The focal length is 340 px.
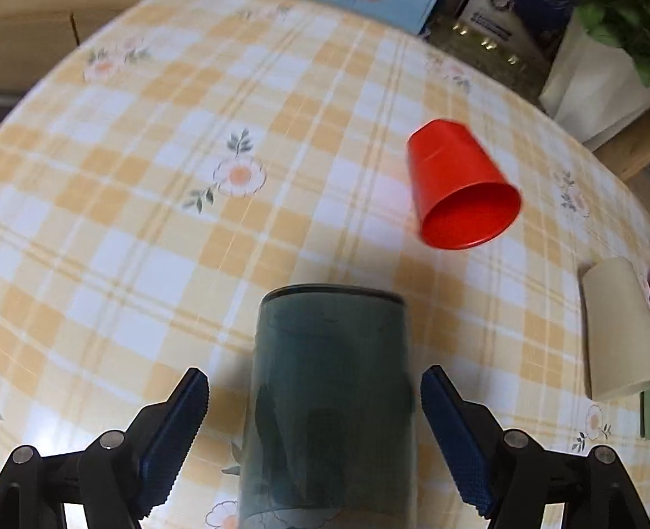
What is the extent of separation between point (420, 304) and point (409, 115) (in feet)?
0.54

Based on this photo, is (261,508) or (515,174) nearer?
(261,508)

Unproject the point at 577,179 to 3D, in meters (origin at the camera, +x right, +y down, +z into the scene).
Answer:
(0.302, -0.104, 0.318)

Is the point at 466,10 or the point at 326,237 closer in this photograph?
the point at 326,237

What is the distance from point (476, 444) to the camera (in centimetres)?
6.9

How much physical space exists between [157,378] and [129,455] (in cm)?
9.2

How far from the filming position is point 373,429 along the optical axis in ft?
0.30

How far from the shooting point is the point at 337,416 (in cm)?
9.1

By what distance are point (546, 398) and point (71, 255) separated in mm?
317

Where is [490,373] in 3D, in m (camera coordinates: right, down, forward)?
(0.104, 0.067, 0.188)

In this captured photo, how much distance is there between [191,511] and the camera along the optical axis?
0.12 metres

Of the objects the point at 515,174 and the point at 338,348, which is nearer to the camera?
the point at 338,348

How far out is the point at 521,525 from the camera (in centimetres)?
4.2

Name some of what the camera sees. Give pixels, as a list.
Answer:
- dark teal see-through cup (330, 411)

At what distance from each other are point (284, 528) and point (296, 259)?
5.30 inches

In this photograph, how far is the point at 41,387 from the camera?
12.1 centimetres

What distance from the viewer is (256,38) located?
26.4 cm

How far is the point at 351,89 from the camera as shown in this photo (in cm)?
25.8
